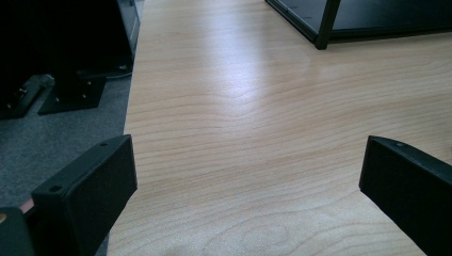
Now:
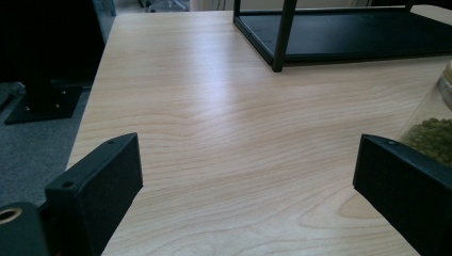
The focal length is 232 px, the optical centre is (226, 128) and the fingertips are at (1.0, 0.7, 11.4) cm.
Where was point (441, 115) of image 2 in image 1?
out of view
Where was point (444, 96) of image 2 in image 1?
out of view
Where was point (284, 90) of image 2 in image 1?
[332, 67]
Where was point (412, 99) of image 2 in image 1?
out of view
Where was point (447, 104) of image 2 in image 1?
out of view
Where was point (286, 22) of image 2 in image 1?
out of view
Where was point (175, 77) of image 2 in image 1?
[214, 57]
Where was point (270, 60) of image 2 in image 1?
[313, 37]
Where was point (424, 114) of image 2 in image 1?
out of view
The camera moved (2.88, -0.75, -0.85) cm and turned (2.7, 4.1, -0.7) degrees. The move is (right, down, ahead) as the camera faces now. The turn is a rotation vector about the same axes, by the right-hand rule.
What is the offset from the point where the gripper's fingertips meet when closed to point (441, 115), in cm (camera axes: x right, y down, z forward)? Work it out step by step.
In image 1: out of view, so can't triangulate
Estimated depth ≈ 12.6 cm
Right of the camera = (x - centre x) * depth / focal length = (441 - 226) * 12.6 / 232 = 11.7 cm
Down from the camera = (y - centre y) * depth / focal length = (115 - 128) * 12.6 / 232 = -0.7 cm
From the fingertips = (right, down, depth) - fingertips = (11.7, -0.7, 12.6) - (1.0, 0.7, 11.4) = (10.7, -1.4, 1.2) cm
If I closed now, would that point be between the fingertips? no
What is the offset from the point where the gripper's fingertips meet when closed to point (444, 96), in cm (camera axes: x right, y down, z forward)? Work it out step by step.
In image 1: out of view, so can't triangulate
Estimated depth ≈ 12.6 cm
Right of the camera ≈ 12.0 cm
Down from the camera ≈ -1.7 cm
From the fingertips = (right, down, depth) - fingertips = (12.0, -1.7, 12.6) - (1.0, 0.7, 11.4) = (11.0, -2.4, 1.2) cm
If I closed now, would that point be between the fingertips? no
